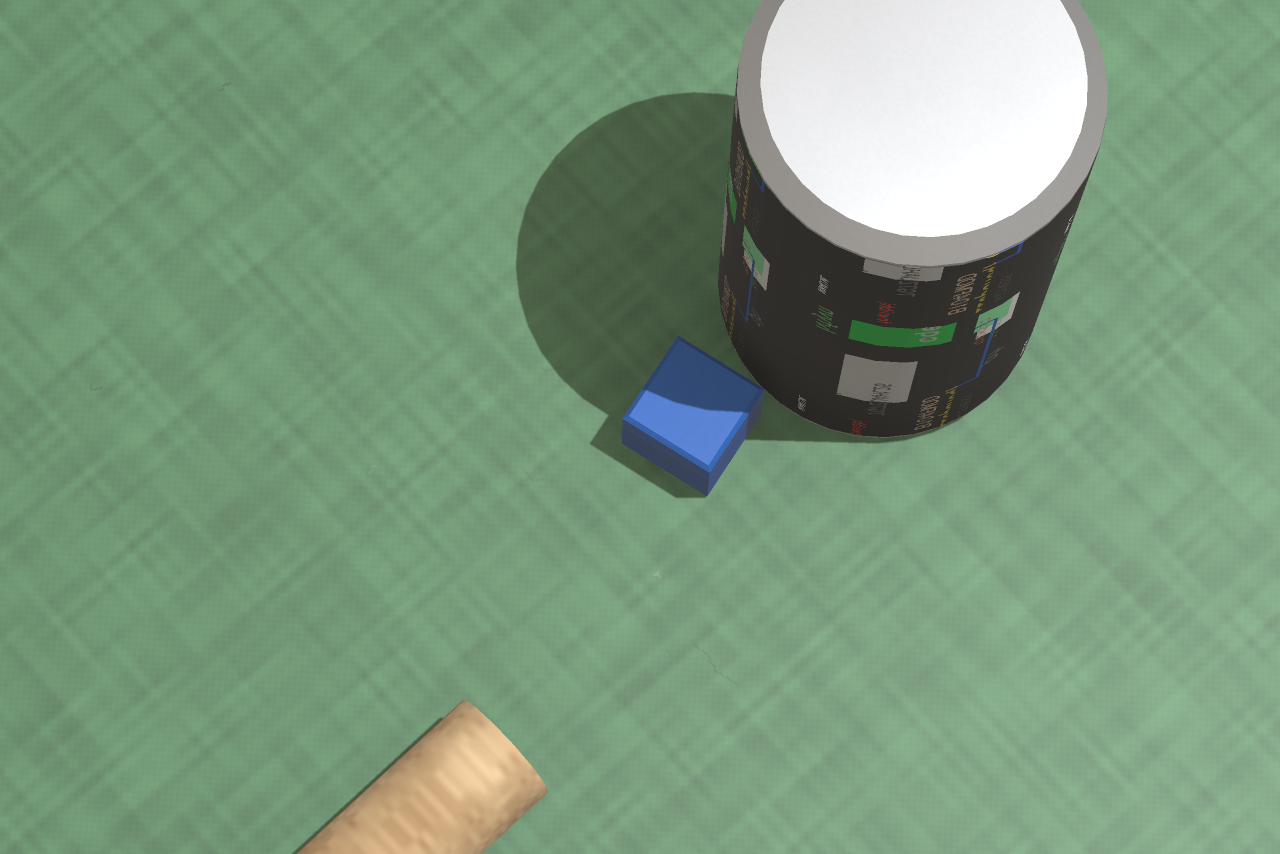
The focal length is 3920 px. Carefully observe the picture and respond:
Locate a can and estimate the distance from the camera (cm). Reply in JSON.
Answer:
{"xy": [902, 199], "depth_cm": 68.7}

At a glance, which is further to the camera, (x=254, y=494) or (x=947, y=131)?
(x=254, y=494)

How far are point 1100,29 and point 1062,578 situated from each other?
11.9cm

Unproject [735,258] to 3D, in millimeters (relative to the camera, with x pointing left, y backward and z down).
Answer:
(-18, -755, -32)

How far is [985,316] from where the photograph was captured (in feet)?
2.389

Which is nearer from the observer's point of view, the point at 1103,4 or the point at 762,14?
the point at 762,14

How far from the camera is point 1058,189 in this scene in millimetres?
689

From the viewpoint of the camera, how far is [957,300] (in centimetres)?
71.0

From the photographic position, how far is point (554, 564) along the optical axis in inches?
31.27

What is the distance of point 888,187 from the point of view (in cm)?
68.7

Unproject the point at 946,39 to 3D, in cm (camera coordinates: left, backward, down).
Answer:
(-5.4, -69.5, -6.9)

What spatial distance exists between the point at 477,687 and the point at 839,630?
2.91 inches

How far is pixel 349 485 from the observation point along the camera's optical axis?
2.619 ft

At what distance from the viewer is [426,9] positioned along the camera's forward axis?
0.826 meters

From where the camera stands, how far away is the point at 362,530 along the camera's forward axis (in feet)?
2.610

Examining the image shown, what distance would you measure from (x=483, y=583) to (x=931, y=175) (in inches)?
6.05

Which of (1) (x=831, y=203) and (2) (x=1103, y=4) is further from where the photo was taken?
(2) (x=1103, y=4)

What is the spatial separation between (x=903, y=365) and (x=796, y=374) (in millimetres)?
33
